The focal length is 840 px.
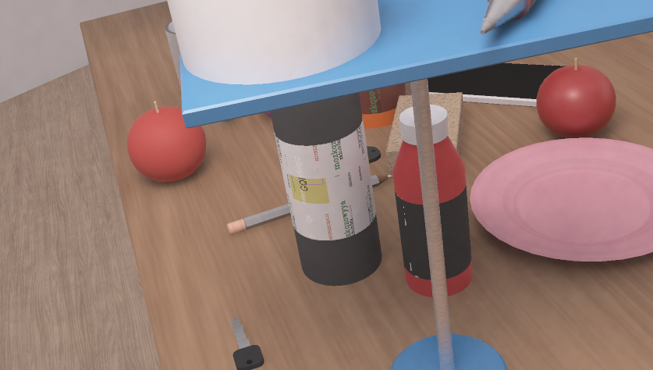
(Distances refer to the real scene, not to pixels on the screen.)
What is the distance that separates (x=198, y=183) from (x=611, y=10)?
0.465 metres

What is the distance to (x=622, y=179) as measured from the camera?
65.1 centimetres

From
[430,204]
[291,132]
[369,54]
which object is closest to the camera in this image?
[369,54]

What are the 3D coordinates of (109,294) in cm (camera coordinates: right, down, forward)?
(-51.4, 26.0, 199.6)

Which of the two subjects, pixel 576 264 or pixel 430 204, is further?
pixel 576 264

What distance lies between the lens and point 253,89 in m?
0.343

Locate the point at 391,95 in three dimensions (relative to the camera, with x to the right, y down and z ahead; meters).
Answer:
(0.060, -0.083, 0.778)

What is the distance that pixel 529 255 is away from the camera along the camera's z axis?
0.596m

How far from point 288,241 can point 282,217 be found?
3.4 centimetres

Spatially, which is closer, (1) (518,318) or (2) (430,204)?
(2) (430,204)

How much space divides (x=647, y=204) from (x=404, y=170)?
0.680 feet

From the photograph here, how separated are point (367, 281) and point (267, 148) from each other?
9.13 inches

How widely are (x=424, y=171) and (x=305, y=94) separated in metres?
0.106

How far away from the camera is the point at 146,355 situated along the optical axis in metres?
1.791

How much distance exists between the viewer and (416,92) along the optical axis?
401 mm

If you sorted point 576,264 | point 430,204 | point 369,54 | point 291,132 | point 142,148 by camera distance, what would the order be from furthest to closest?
point 142,148, point 576,264, point 291,132, point 430,204, point 369,54

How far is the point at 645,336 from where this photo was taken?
0.513m

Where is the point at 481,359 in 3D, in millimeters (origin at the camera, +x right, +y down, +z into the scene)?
(93, 105, 506)

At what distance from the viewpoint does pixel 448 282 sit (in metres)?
0.566

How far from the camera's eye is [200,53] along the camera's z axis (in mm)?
352

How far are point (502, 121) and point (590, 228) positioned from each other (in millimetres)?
186

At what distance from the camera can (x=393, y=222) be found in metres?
0.656
